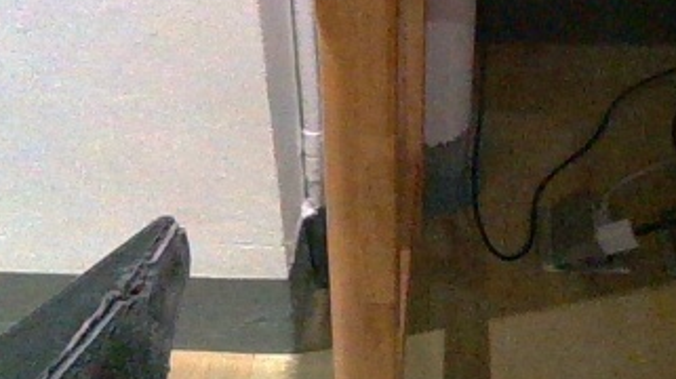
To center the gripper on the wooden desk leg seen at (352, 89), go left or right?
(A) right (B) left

(B)

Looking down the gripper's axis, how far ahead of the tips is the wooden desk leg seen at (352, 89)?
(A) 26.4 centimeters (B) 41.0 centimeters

(A)

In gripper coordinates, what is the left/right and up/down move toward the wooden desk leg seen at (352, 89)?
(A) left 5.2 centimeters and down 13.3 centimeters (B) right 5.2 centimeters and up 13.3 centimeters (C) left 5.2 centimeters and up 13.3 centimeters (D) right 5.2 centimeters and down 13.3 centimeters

(A)

